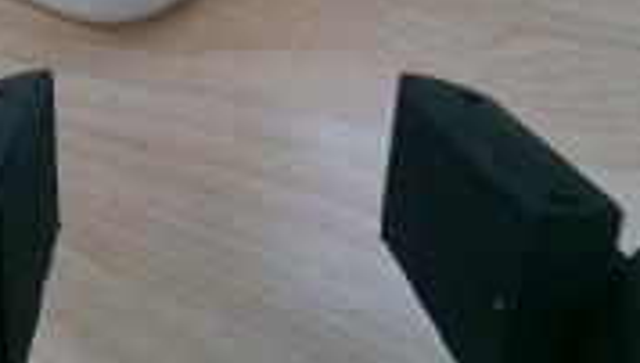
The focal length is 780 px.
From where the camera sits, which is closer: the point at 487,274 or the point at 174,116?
the point at 487,274

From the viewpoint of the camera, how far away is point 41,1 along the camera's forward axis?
0.698 feet

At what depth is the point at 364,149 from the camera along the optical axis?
20.7cm

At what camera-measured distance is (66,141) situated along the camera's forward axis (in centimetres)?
20.6

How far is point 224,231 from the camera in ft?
0.64

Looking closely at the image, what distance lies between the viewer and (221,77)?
21.7 centimetres

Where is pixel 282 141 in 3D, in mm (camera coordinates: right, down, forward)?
(-10, -11, 208)

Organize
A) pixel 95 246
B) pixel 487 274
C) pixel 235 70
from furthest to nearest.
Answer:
pixel 235 70 > pixel 95 246 > pixel 487 274

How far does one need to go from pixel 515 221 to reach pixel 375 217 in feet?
0.38

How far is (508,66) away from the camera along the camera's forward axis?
0.721 feet

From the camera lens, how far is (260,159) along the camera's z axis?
0.20 meters

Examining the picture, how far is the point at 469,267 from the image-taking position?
94 mm

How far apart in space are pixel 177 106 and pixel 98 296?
0.06 metres

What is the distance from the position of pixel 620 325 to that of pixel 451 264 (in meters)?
0.02

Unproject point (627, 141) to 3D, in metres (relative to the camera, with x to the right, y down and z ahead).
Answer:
(0.074, -0.011, 0.211)

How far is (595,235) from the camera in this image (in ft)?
0.27

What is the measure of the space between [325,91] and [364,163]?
2.4 centimetres

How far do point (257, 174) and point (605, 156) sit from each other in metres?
0.09

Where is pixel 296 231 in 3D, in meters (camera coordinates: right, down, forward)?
(-0.006, 0.012, 0.197)

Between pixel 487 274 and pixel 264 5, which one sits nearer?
pixel 487 274

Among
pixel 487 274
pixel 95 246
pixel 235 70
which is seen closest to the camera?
pixel 487 274

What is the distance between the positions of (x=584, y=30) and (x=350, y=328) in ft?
0.34

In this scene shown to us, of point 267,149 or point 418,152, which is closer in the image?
point 418,152
